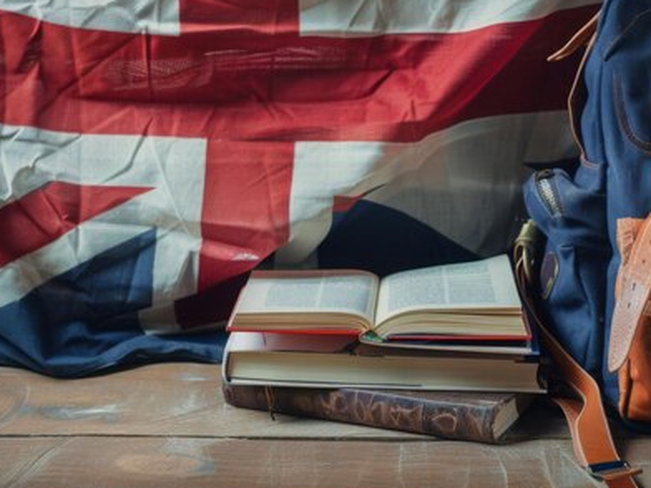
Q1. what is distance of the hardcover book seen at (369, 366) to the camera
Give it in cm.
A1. 128.5 cm

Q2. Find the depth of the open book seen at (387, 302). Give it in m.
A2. 1.313 m

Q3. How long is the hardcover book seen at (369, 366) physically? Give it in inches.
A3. 9.5 in

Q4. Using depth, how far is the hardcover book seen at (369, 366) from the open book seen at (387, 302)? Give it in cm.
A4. 5.5 cm

